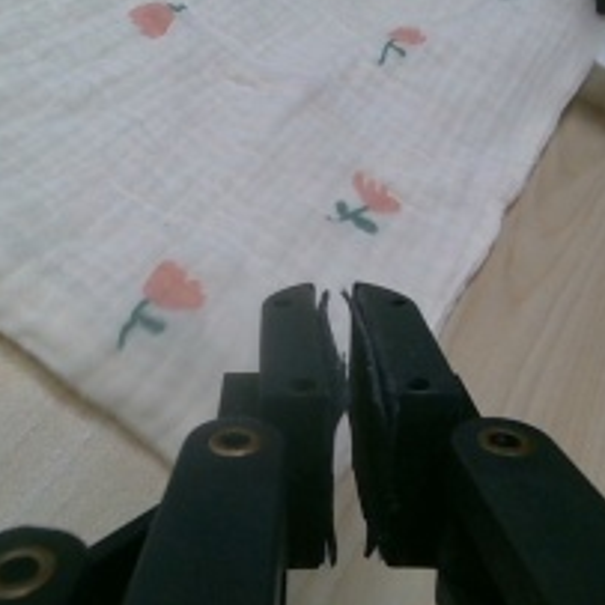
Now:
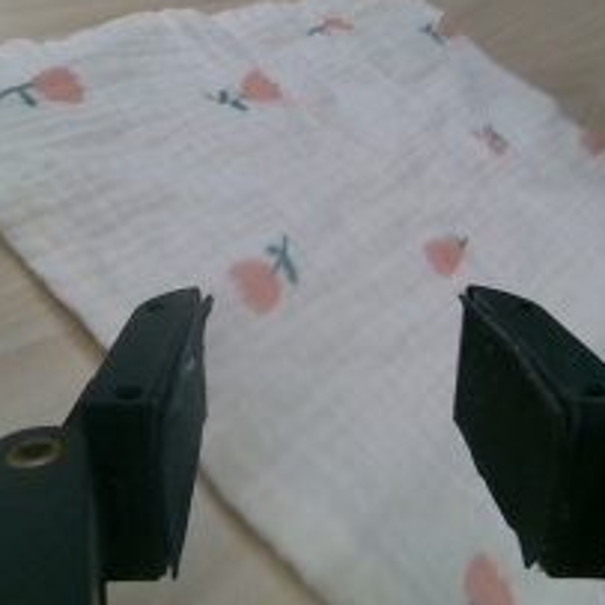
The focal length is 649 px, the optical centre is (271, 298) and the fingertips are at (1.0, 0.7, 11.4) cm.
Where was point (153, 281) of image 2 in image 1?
out of view
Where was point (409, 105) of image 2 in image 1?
out of view
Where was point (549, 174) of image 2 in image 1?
out of view
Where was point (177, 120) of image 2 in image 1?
out of view
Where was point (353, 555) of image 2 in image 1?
[2, 267]
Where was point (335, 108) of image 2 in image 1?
out of view
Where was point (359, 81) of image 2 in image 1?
out of view
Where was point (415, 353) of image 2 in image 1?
[109, 102]
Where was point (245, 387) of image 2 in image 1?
out of view
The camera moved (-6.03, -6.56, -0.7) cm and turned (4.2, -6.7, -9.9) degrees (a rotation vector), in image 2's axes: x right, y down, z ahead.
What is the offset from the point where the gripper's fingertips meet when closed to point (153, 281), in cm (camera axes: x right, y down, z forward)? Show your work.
In image 1: out of view, so can't triangulate
Depth ≈ 18.6 cm
Right of the camera = (x - centre x) × depth / focal length = (153 - 271) × 18.6 / 649 = -3.4 cm
Down from the camera = (y - centre y) × depth / focal length = (281 - 298) × 18.6 / 649 = -0.5 cm
From the fingertips = (right, down, depth) - fingertips = (-3.4, -0.5, 18.6) - (1.0, 0.7, 11.4) = (-4.4, -1.2, 7.2) cm
Would closing now pinch that exact spot? no
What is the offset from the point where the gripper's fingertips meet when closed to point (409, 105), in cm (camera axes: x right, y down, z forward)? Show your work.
In image 1: out of view, so can't triangulate
Depth ≈ 28.8 cm
Right of the camera = (x - centre x) × depth / focal length = (409 - 271) × 28.8 / 649 = 6.1 cm
Down from the camera = (y - centre y) × depth / focal length = (105 - 298) × 28.8 / 649 = -8.6 cm
From the fingertips = (right, down, depth) - fingertips = (6.1, -8.6, 28.8) - (1.0, 0.7, 11.4) = (5.1, -9.3, 17.4) cm
Would closing now pinch that exact spot? no
